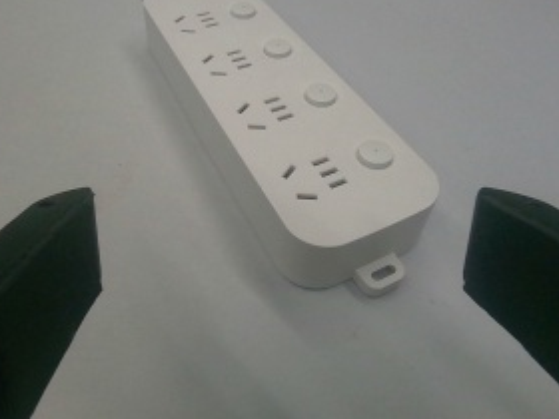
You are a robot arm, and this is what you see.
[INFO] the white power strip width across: 7.5 centimeters
